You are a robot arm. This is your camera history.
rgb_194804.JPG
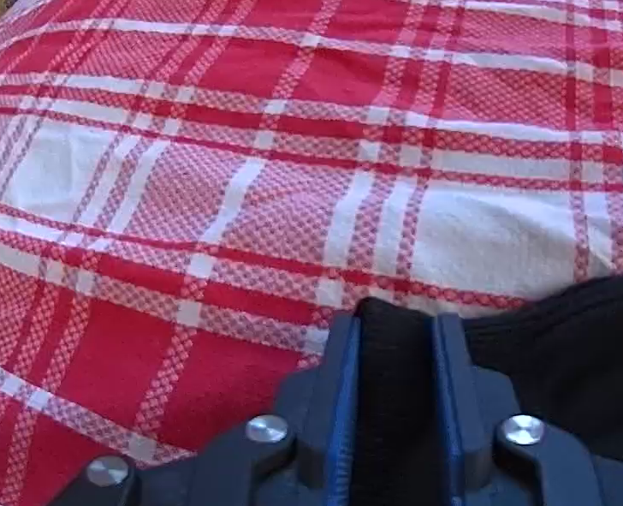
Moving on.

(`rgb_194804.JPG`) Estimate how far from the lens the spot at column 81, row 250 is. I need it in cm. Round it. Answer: Approximately 16 cm.
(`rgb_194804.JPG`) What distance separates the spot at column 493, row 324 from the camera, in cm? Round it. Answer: Approximately 12 cm.
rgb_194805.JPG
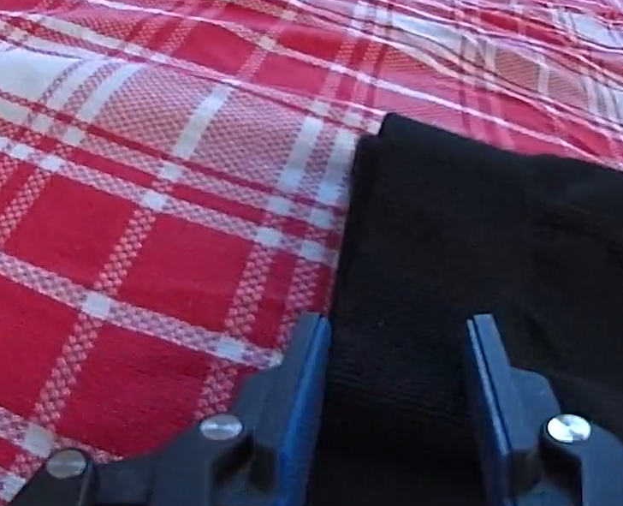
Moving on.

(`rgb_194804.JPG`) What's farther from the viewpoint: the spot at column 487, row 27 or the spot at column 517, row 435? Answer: The spot at column 487, row 27.
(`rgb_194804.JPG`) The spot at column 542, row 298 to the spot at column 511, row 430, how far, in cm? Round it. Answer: Approximately 6 cm.
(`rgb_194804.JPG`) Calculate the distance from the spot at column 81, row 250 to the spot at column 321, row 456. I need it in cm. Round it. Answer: Approximately 12 cm.
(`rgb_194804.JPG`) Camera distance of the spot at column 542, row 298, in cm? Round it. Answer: Approximately 12 cm.
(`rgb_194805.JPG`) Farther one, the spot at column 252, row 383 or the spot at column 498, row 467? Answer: The spot at column 252, row 383.
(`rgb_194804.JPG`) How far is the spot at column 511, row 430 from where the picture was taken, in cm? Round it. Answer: Approximately 8 cm.
